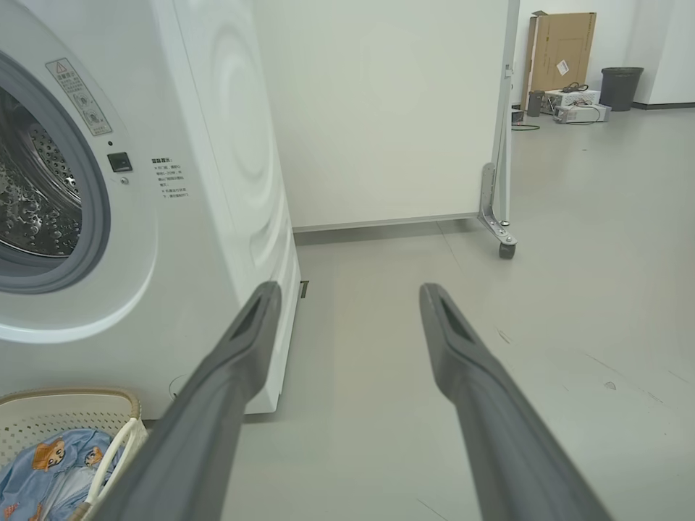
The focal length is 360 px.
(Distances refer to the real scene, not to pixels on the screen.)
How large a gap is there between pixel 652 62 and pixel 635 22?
31.1 cm

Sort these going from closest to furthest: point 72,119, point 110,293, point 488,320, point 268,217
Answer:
point 72,119 → point 110,293 → point 268,217 → point 488,320

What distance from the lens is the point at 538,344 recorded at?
0.650m

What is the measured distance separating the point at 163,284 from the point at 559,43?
2758mm

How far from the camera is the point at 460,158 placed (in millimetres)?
909

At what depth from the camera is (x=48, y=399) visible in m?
0.467

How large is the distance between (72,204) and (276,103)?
0.465 meters

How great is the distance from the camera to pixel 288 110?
32.23 inches

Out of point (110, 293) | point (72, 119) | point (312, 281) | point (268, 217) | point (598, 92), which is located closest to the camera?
point (72, 119)

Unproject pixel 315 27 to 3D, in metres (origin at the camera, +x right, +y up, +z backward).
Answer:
(-0.069, 0.492, -0.741)

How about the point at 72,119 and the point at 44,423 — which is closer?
the point at 72,119

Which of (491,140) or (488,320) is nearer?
(488,320)

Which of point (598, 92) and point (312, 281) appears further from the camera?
point (598, 92)

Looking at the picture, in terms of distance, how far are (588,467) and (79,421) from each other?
2.263 ft

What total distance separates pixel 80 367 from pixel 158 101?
1.260ft

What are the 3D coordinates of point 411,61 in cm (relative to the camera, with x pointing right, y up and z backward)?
(14.1, 44.2, -79.1)

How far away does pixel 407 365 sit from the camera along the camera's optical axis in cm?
63.1

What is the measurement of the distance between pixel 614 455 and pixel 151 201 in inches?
25.44

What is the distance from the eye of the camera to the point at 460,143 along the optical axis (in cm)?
89.0

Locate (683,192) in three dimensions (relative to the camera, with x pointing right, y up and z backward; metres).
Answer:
(1.084, 0.221, -1.151)

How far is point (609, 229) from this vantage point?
988mm

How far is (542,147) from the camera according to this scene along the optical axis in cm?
170.6

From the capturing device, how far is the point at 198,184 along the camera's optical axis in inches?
13.89
